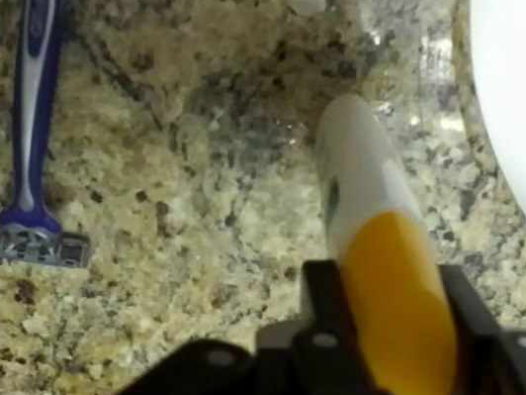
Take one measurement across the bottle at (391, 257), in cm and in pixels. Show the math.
Real size ≈ 2.2 cm
Endpoints: (341, 275), (430, 245)
Size in the image = √((430 - 341)² + (275 - 245)²) = 94 px
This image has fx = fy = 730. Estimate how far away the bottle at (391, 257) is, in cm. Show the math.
Distance from the camera = focal length × real size / size in the image = 730 × 2.2 / 94 = 17.1 cm
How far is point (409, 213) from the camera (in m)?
0.173
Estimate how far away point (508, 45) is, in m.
0.242
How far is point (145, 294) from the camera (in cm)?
28.0
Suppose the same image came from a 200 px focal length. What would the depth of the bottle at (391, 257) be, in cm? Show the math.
Distance from the camera = focal length × real size / size in the image = 200 × 2.2 / 94 = 4.7 cm
